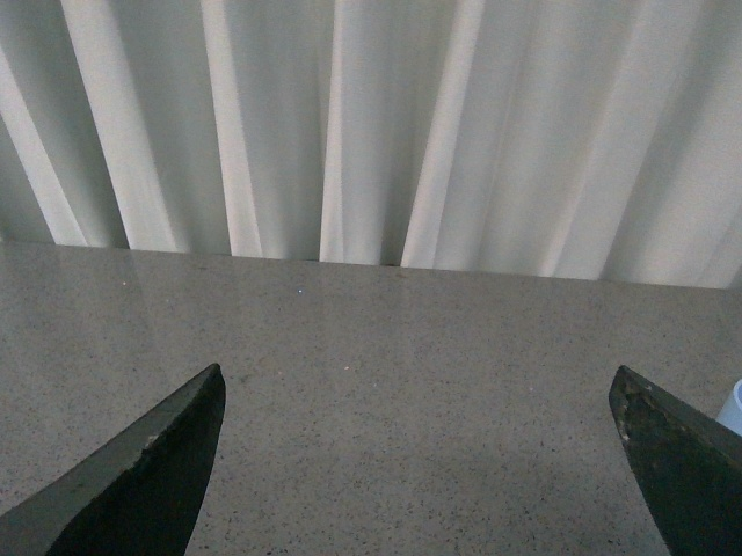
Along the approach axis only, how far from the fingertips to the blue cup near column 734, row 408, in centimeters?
~16.6 cm
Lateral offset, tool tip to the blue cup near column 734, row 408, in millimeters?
right 256 mm
